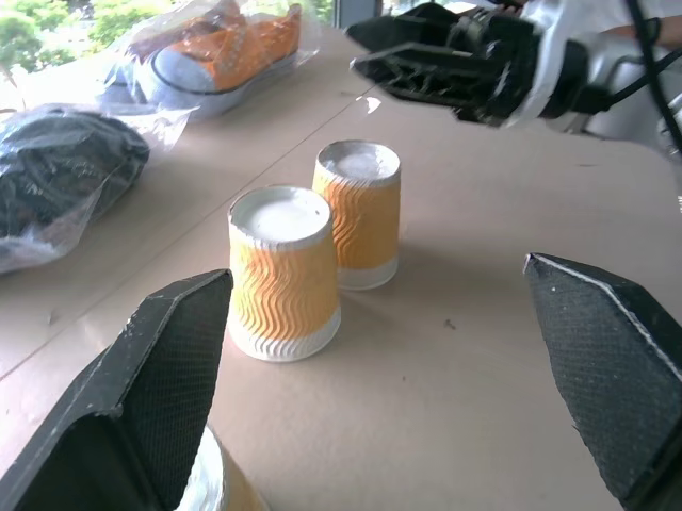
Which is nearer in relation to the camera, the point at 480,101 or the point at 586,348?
the point at 586,348

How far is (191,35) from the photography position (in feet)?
1.583

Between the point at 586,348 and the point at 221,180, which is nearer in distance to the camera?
the point at 586,348

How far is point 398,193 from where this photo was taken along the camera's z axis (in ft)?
0.882

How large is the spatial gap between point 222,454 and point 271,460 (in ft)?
0.293

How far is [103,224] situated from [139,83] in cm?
17.8

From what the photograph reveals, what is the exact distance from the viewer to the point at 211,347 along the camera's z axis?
86 millimetres

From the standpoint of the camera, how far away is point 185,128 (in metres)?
0.454

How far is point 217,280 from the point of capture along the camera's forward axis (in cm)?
9.3

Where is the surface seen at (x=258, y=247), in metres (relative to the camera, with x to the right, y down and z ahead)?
(-0.041, -0.005, 0.207)

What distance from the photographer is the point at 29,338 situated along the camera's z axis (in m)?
0.250

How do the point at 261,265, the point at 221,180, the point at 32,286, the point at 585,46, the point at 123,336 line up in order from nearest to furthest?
the point at 123,336 → the point at 261,265 → the point at 585,46 → the point at 32,286 → the point at 221,180

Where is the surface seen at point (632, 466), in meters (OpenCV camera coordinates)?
(0.045, 0.033, 0.065)

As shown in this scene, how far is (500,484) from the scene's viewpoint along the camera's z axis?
20.6 cm

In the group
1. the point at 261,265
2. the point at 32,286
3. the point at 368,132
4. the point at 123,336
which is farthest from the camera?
the point at 368,132

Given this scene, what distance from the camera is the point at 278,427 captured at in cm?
22.0

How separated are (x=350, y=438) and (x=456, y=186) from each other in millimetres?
261

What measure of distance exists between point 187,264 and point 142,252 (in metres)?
0.038

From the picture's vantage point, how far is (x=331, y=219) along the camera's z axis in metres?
0.228

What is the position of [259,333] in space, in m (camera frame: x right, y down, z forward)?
(-0.048, 0.044, 0.243)

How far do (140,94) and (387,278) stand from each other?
32.8cm

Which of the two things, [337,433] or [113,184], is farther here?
[113,184]

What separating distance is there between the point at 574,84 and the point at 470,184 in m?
0.160
